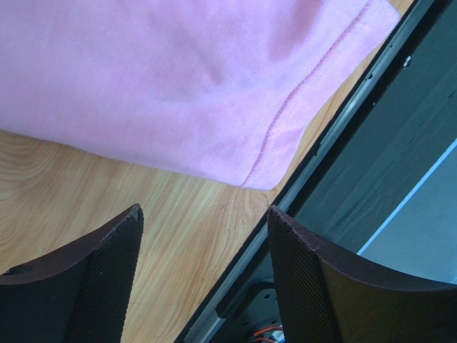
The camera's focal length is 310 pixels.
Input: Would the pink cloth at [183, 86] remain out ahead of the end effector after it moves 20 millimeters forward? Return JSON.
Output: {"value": true}
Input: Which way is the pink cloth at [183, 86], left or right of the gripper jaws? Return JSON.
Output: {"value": "left"}
